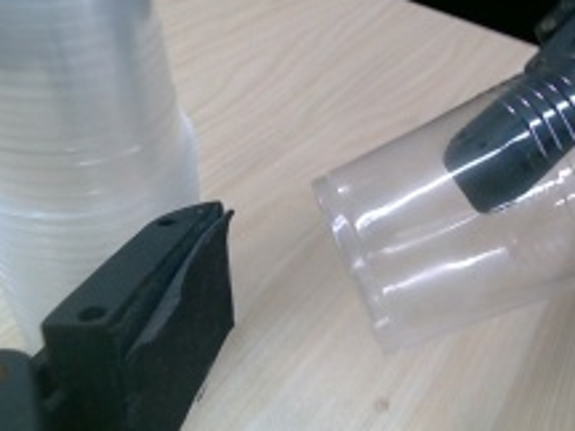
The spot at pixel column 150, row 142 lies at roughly 18 cm from the camera.
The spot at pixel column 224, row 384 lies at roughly 24 cm from the camera.
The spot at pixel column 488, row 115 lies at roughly 14 cm from the camera.
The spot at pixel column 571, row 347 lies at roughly 26 cm from the camera.
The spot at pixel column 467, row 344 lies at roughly 26 cm from the camera.
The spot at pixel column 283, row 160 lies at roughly 35 cm from the camera.
